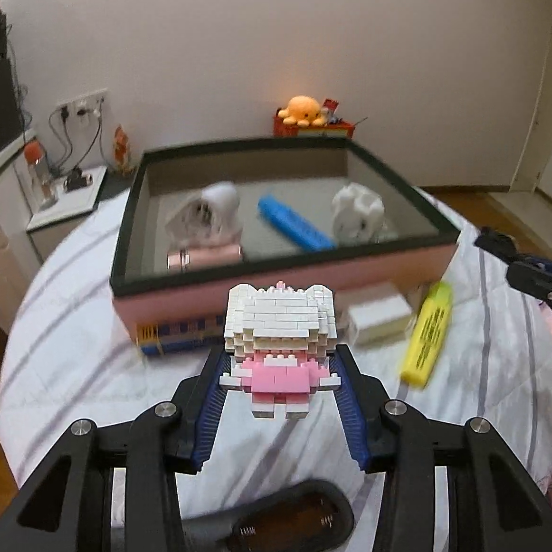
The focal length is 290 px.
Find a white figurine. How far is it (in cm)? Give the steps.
Position in the image: (358, 213)
Endpoints: (332, 216), (385, 209)
Apparent span = √((385 - 332)² + (216 - 209)²) = 53 px
True span ≈ 4.9 cm
Distance from the camera = focal length · true span / apparent span = 290 · 4.9 / 53 = 26.8 cm
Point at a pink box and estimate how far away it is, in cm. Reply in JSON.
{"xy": [189, 304], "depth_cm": 18.6}
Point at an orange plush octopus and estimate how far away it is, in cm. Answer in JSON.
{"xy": [303, 110], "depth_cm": 107.7}
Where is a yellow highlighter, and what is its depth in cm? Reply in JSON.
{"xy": [427, 336], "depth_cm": 19.7}
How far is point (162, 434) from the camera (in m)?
0.07
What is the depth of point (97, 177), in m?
1.00
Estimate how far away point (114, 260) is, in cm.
17.5
